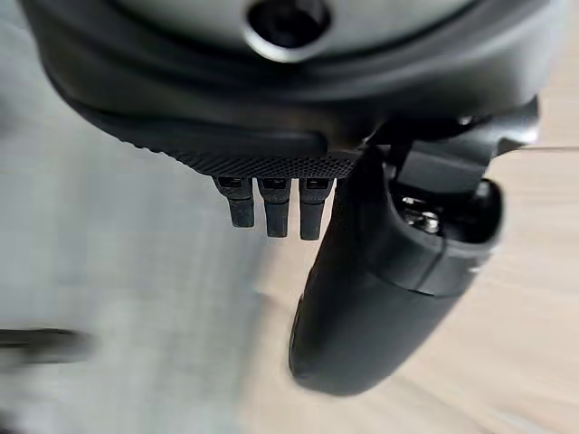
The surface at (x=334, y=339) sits 7 cm from the camera.
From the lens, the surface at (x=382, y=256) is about 6 cm away.
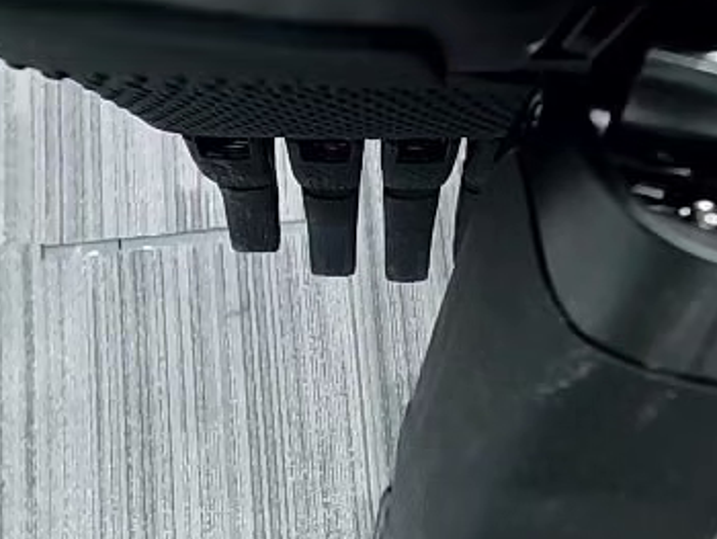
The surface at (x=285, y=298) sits 54 cm from the camera.
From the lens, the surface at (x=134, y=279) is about 56 cm away.
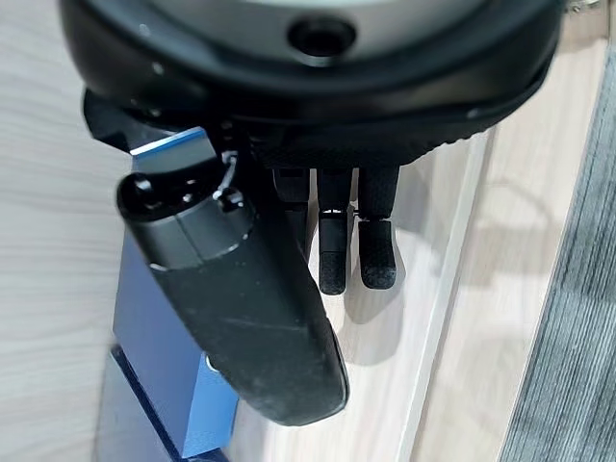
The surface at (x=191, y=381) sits 20 cm from the camera.
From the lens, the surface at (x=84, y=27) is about 4 cm away.
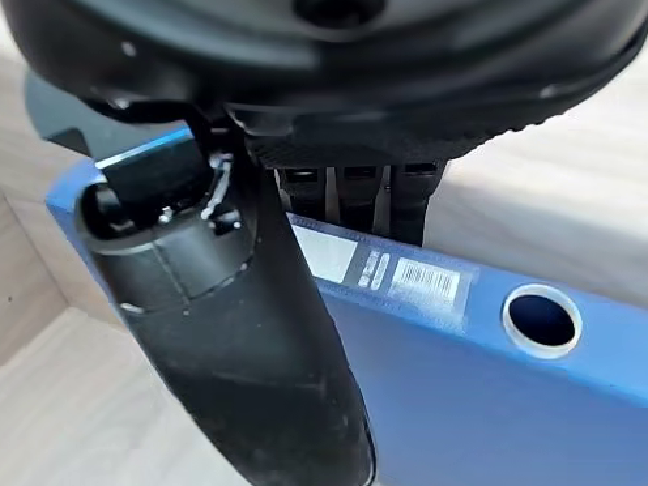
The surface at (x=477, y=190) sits 16 cm from the camera.
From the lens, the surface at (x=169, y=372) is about 6 cm away.
